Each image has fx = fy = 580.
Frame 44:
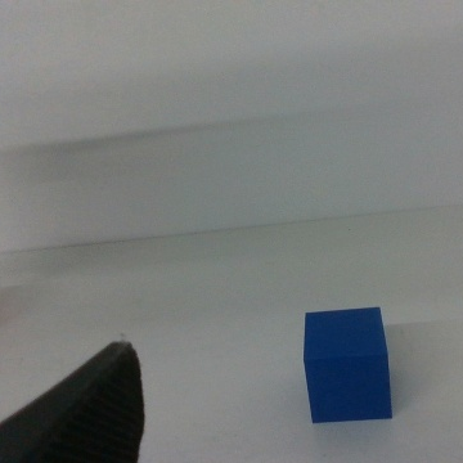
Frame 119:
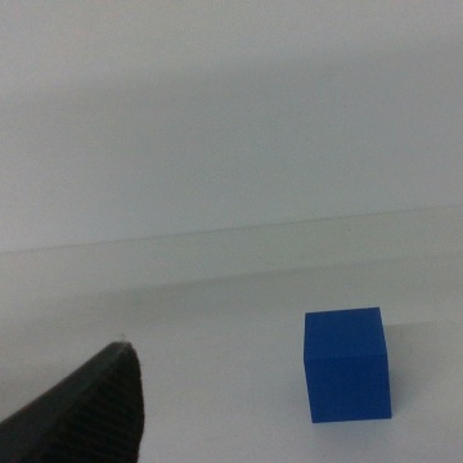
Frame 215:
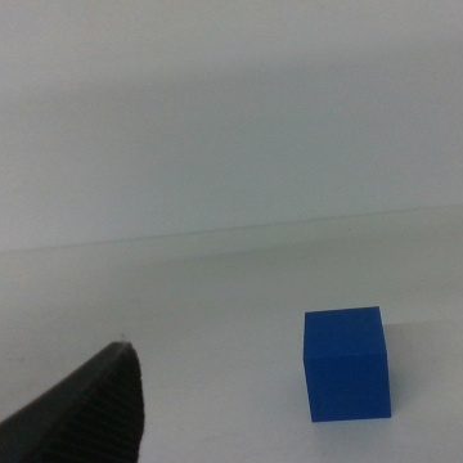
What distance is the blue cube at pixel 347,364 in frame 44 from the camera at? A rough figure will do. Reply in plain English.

Roughly 34 cm.

